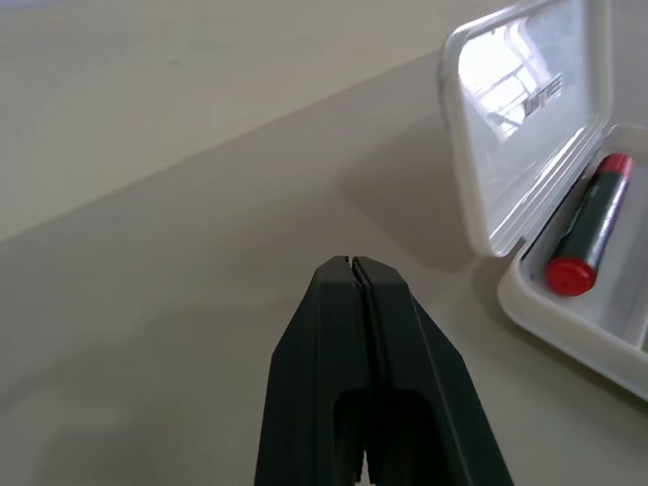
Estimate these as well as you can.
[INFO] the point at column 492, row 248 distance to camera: 159 mm.
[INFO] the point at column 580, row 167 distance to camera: 223 mm.
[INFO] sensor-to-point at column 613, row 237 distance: 198 mm.
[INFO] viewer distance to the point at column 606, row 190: 203 mm.
